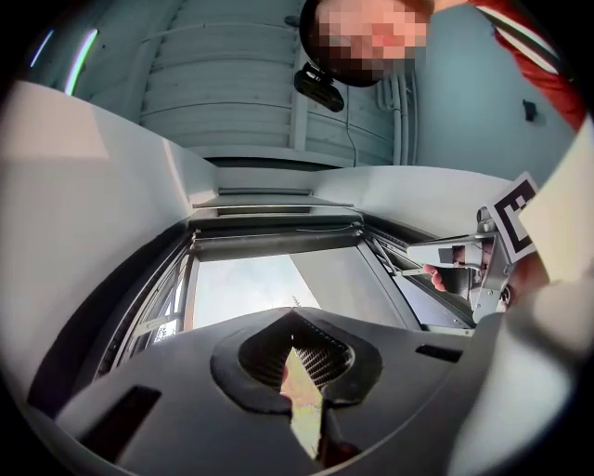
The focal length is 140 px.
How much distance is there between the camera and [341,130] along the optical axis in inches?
52.65

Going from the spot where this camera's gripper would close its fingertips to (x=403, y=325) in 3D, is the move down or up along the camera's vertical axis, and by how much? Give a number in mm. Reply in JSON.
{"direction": "down", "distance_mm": 249}

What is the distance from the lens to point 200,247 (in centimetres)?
39.3

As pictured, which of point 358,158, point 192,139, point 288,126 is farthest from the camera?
point 358,158

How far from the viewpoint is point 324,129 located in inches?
50.61

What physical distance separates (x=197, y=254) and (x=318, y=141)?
1.53 meters

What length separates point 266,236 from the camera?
456 mm

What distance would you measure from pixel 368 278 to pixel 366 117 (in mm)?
1974

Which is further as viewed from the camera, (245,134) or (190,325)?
(245,134)

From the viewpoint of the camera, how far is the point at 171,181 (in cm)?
29.5

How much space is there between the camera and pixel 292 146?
1.17 m

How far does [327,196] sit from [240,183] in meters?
0.65

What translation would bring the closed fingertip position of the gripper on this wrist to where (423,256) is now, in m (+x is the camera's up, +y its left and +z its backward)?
(0.030, -0.158, -0.036)

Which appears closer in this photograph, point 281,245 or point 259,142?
point 281,245

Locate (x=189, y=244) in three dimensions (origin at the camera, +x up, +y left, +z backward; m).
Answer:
(-0.020, 0.314, -0.359)

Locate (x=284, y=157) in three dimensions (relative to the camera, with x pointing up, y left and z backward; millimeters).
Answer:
(693, 100, -1111)

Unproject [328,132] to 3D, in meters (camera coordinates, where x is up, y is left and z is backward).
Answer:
(1.156, -0.349, -1.308)

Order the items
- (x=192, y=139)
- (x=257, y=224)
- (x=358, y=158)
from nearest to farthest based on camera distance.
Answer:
1. (x=257, y=224)
2. (x=192, y=139)
3. (x=358, y=158)

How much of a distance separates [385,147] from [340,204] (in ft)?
5.85

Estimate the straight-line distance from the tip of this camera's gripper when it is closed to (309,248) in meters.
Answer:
0.42

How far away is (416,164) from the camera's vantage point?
1416mm

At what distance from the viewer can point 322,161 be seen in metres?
1.23

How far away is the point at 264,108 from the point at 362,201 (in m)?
1.31

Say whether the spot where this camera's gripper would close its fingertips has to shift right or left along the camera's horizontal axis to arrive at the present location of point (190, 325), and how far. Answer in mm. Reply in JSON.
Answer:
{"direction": "left", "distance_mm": 267}

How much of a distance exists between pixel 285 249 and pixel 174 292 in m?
0.35

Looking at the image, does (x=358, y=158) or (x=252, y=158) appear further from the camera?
(x=358, y=158)

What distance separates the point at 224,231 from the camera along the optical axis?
417mm
